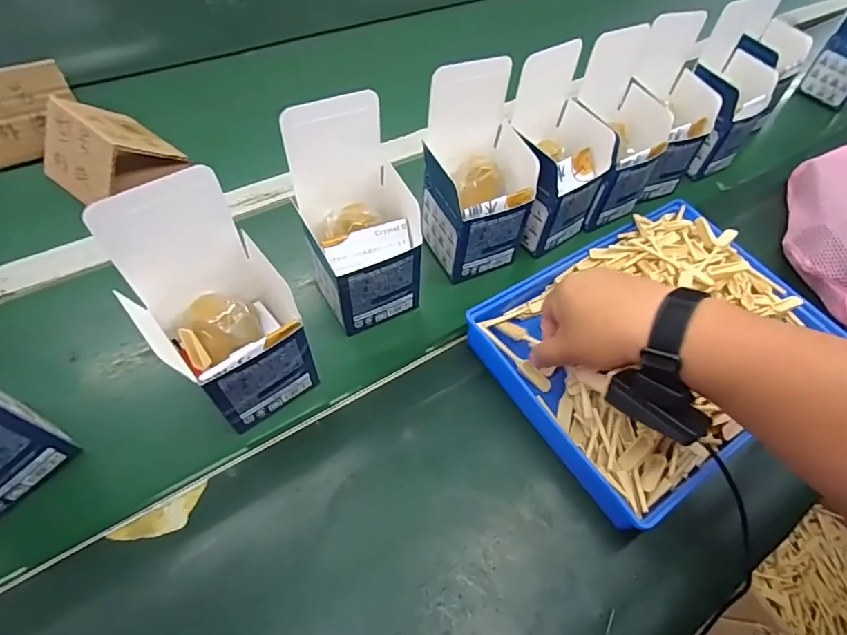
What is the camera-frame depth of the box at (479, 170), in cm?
46.8
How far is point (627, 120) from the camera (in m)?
0.493
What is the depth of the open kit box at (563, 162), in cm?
50.7
